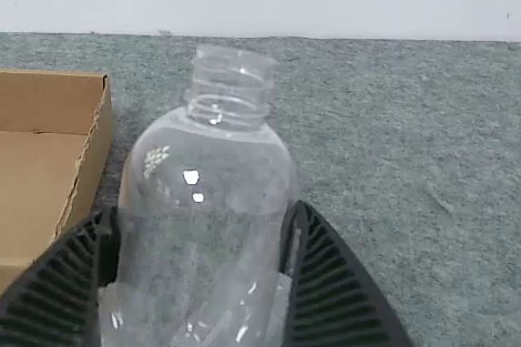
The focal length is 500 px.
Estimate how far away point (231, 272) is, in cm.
12.2
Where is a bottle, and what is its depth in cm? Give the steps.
Location: (206, 194)
Edge pixels: (119, 211), (282, 219)
Span in pixels = sqrt((282 - 119)**2 + (219 - 211)**2) = 163 px
Physical span ~ 4.0 cm
Depth = focal length * physical span / span in pixels = 500 * 4.0 / 163 = 12.3 cm
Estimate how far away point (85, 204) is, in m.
0.30
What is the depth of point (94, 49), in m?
0.47
